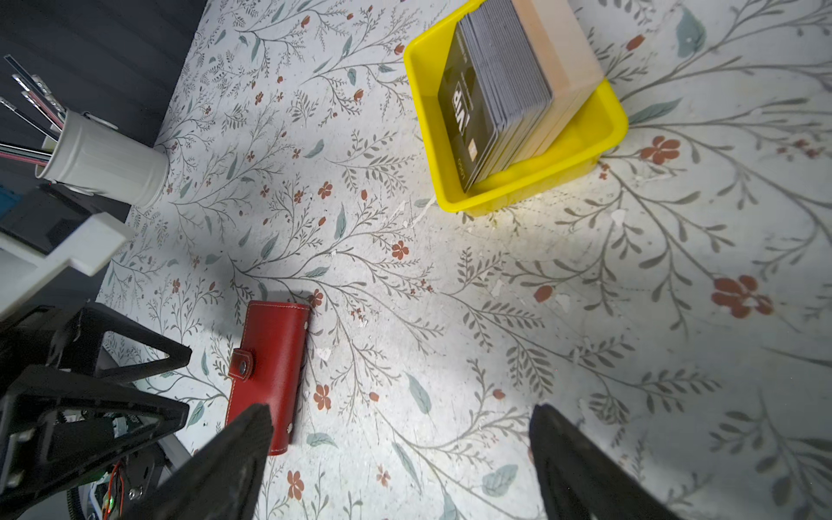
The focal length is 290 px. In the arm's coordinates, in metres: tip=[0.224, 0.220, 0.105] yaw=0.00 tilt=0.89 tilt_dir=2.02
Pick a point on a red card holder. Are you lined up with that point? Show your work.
Red card holder: at (264, 367)
Where the gripper would land if it went straight down: (480, 393)
Offset right in the image ≈ -0.163 m
Offset up in the image ≈ 0.012 m
Image right, in the arm's axes = (cos(yaw), sin(yaw)) = (cos(0.00), sin(0.00)) = (1.000, 0.000)
Image up, in the arm's axes = (-sin(yaw), cos(yaw)) = (0.000, 1.000)
Move = offset right · image right + offset up · image up = -0.163 · (1.000, 0.000) + 0.012 · (0.000, 1.000) = (-0.163, 0.012) m
New position = tip + move = (0.224, 0.220) + (-0.163, 0.012) = (0.061, 0.232) m
Distance to move = √((-0.163)² + 0.012²) = 0.163 m
Lined up (within 0.02 m)? 0.163 ≥ 0.02, so no
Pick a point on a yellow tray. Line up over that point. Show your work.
Yellow tray: at (593, 132)
Where the gripper would land if it went straight down: (480, 393)
Offset right in the image ≈ 0.078 m
Offset up in the image ≈ 0.126 m
Image right, in the arm's axes = (cos(yaw), sin(yaw)) = (cos(0.00), sin(0.00)) = (1.000, 0.000)
Image up, in the arm's axes = (-sin(yaw), cos(yaw)) = (0.000, 1.000)
Move = offset right · image right + offset up · image up = 0.078 · (1.000, 0.000) + 0.126 · (0.000, 1.000) = (0.078, 0.126) m
New position = tip + move = (0.224, 0.220) + (0.078, 0.126) = (0.302, 0.346) m
Distance to move = √(0.078² + 0.126²) = 0.148 m
Lined up before moving (within 0.02 m)? 0.148 ≥ 0.02, so no
